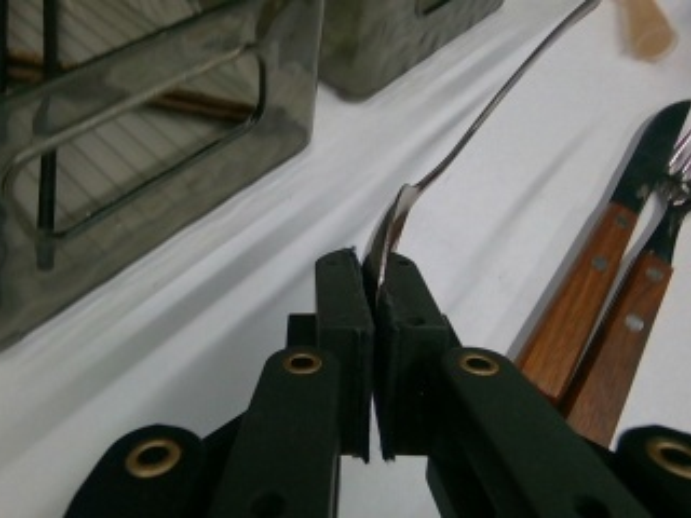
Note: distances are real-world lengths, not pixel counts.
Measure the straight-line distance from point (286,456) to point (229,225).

approx. 5.3 inches

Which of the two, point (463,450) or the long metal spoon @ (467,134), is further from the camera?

the long metal spoon @ (467,134)

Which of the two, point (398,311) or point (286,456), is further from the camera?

point (398,311)

